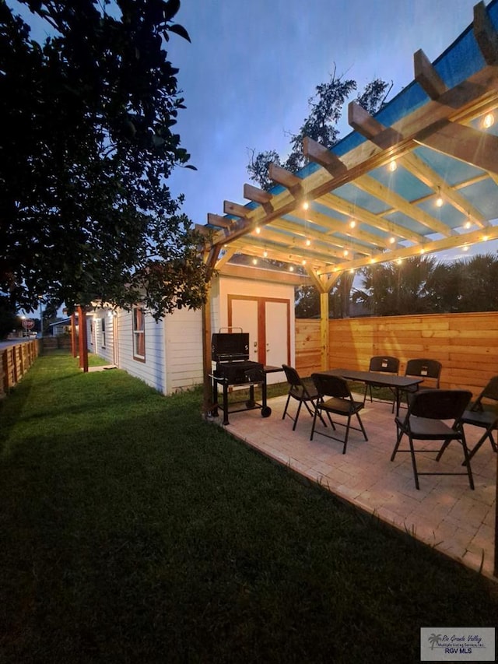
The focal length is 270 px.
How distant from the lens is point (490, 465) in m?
2.83

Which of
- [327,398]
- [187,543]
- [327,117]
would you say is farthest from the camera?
[327,117]

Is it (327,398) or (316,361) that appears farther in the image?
(316,361)

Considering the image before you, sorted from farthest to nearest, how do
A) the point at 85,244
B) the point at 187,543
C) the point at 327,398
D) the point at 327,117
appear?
the point at 327,117
the point at 327,398
the point at 187,543
the point at 85,244

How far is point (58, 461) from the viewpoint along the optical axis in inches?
122

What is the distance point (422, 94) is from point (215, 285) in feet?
15.1

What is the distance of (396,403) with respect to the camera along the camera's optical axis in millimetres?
4551

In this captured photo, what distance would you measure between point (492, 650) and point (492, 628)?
9 centimetres

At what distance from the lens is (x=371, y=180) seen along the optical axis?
3.16 m

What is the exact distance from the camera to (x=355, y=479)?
258 cm

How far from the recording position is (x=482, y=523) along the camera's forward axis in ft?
6.55

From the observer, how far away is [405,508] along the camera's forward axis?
2160mm

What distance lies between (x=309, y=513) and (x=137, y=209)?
2648 mm

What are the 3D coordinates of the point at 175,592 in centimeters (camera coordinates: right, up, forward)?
(-41, -146, 153)

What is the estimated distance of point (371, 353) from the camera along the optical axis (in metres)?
7.05

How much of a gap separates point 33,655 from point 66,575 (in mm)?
433

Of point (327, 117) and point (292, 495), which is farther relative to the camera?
point (327, 117)

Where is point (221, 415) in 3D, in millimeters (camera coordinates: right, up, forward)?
(-477, -1437, 4695)

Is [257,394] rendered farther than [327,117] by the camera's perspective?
No

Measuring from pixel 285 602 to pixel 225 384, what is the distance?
2732 mm

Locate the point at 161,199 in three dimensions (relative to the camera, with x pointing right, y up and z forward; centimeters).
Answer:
(-64, 97, 200)

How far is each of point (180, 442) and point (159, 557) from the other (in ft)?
5.96

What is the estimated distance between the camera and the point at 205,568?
5.50 feet
